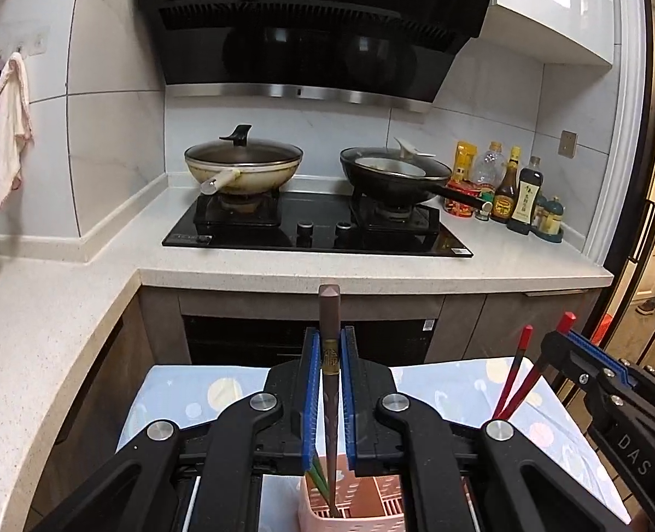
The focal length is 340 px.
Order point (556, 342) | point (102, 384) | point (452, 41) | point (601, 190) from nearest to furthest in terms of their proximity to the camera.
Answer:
point (556, 342) → point (102, 384) → point (452, 41) → point (601, 190)

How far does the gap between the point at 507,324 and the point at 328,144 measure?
81.0 centimetres

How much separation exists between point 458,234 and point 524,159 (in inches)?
22.64

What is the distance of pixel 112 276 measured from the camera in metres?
0.56

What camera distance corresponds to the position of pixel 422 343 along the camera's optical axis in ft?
2.65

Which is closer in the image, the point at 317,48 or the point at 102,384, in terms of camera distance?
the point at 102,384

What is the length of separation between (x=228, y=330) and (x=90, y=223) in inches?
15.89

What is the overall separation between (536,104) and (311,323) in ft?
4.09

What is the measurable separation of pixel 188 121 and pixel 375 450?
118.9cm

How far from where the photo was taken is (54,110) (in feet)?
1.44

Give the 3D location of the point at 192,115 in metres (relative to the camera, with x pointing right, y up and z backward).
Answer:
(-0.465, 0.510, -1.000)

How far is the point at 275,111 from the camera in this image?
1.03 m

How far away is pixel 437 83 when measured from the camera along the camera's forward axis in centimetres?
91.9

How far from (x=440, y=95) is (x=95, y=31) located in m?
1.10

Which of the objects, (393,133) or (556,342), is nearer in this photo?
(556,342)

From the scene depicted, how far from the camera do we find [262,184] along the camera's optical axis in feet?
2.59

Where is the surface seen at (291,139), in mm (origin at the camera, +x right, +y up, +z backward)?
(-124, 428, -1084)

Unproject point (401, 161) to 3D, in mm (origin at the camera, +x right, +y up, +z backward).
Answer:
(198, 277, -852)

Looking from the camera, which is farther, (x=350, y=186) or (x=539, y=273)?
(x=350, y=186)

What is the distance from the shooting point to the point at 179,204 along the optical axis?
0.94 metres

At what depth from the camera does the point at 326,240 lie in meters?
0.80

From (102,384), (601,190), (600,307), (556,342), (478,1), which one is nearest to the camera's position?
(556,342)

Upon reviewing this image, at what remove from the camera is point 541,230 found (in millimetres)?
1013
